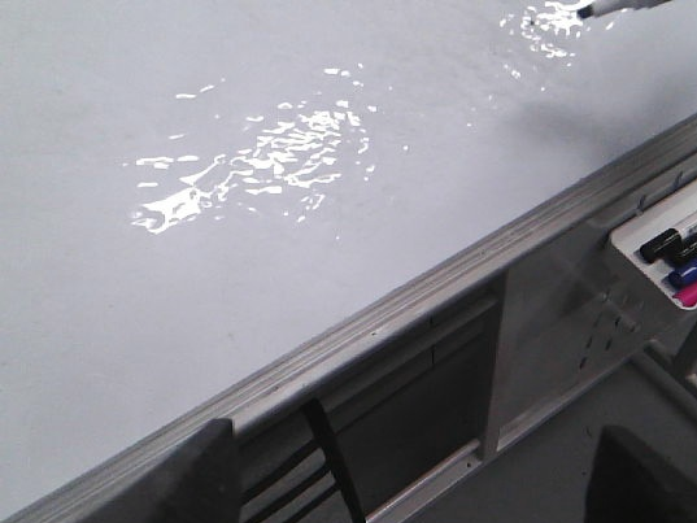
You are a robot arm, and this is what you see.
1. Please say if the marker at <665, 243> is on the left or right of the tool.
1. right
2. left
1
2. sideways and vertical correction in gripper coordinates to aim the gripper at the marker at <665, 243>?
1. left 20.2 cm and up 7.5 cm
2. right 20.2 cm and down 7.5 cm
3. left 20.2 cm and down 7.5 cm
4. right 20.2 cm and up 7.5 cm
2
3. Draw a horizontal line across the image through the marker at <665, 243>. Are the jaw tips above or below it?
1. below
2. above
1
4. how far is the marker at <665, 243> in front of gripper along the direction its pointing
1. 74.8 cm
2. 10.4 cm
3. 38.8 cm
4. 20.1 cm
3
